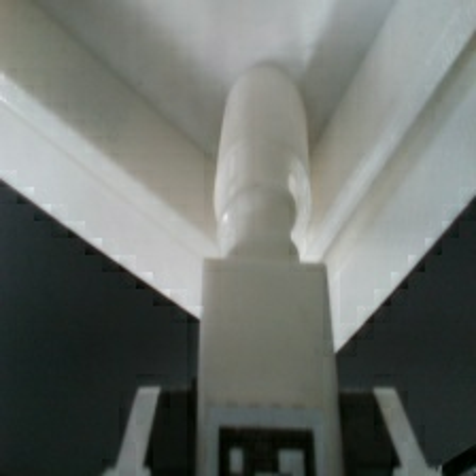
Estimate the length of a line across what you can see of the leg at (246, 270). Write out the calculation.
Physical span ≈ 2.6 cm
Opposite edges: (205, 270), (324, 270)
Span in the image = 324 - 205 = 119 px
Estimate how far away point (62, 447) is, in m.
0.27
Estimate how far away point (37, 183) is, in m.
0.12
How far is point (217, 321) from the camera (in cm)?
7.1
